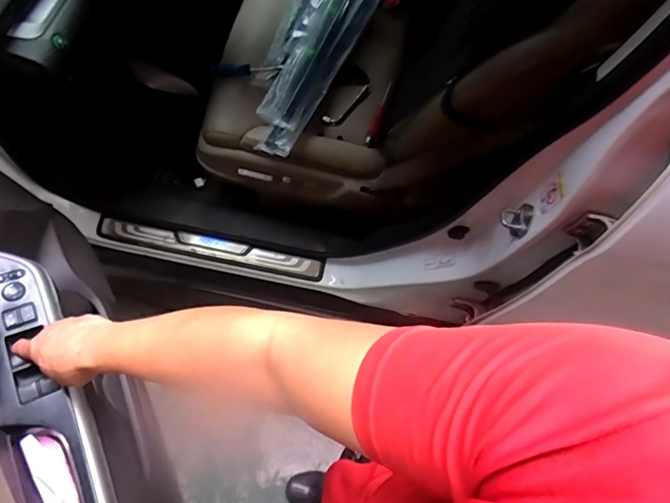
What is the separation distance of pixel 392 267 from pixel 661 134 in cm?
57.4

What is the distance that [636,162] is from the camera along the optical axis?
0.552 metres

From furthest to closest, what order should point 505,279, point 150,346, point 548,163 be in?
point 505,279
point 548,163
point 150,346

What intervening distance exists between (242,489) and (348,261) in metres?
0.741

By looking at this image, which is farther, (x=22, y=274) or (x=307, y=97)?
(x=307, y=97)

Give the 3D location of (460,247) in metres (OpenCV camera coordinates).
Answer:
(0.241, -0.007, 0.891)

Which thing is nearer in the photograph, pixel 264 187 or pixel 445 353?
pixel 445 353

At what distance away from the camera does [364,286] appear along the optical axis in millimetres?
1095

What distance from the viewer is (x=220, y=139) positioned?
0.948 m

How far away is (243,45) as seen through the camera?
1.174 m

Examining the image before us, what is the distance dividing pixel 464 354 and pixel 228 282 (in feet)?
3.363

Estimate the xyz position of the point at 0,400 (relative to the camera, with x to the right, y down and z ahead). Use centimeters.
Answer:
(-41.0, 18.3, 51.2)

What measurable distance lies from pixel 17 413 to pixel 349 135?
0.798m

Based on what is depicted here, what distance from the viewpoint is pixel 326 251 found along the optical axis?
1.119m

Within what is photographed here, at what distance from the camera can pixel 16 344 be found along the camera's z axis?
0.532m

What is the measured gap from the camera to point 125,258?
3.791 ft

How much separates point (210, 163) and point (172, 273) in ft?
1.179

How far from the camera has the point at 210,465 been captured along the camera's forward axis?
1.277 meters

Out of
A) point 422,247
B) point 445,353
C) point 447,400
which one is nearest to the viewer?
point 447,400

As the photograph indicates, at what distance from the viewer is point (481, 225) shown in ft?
2.688

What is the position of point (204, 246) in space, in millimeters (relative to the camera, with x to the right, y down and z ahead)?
(-342, -12, 1136)

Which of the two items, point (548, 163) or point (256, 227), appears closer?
point (548, 163)

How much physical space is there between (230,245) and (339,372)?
87.8 cm
